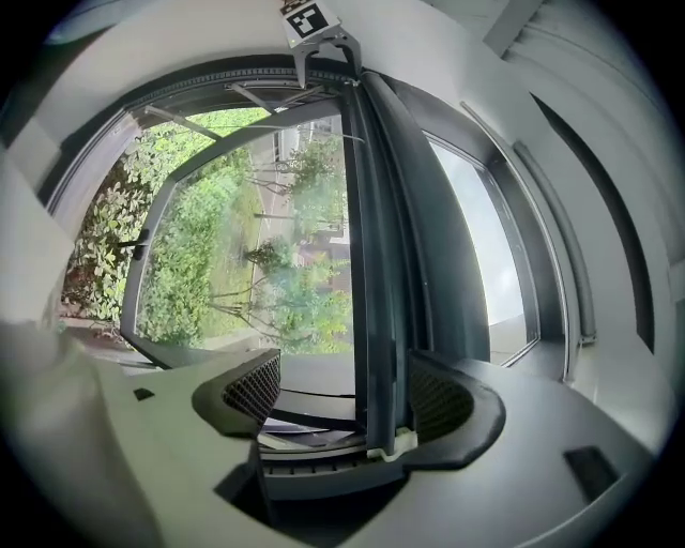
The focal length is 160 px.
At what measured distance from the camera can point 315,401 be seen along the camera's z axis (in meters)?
0.161

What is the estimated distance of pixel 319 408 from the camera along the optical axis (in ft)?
0.489

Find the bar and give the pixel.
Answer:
(375,247)

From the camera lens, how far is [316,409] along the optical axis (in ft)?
0.483

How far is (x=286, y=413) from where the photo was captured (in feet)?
0.459

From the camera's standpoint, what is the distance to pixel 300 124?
0.361 m

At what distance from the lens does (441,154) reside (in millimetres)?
468

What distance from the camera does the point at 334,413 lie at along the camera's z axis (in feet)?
0.454
